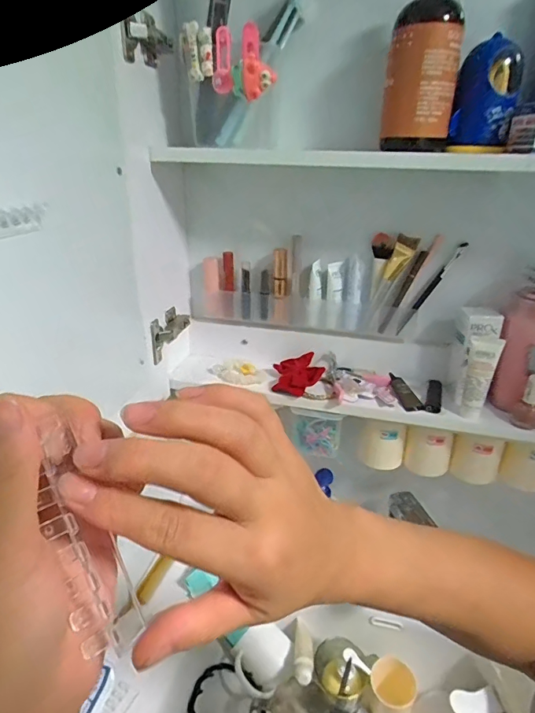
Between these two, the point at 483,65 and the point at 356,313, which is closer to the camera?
the point at 483,65

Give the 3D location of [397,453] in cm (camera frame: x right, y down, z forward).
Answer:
(19.2, 14.3, 64.7)

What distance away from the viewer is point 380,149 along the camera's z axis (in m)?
0.52

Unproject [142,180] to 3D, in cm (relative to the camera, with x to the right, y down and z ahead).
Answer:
(-14.7, -20.6, 51.4)

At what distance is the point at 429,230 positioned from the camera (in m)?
0.59

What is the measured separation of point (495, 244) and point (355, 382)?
26.9 centimetres

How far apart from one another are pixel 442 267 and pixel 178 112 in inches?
16.58

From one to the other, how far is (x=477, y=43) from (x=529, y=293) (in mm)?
292

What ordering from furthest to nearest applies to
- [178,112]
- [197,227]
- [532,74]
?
[197,227], [178,112], [532,74]

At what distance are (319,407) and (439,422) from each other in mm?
157

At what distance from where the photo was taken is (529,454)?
60.0 centimetres

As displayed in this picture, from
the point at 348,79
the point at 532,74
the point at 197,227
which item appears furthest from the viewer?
the point at 197,227

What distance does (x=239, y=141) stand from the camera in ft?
1.80

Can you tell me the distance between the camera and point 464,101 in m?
0.52

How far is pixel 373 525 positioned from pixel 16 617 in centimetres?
17.7

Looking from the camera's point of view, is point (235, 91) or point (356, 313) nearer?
point (235, 91)

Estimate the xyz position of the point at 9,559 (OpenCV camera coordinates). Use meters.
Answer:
(-0.082, 0.065, 0.140)

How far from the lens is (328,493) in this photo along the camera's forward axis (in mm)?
713

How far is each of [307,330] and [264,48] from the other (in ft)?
1.17

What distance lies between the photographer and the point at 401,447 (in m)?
0.64

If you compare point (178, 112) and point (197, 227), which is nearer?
point (178, 112)

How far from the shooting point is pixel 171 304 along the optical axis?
64.2 cm

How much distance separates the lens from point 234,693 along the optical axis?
67.8cm
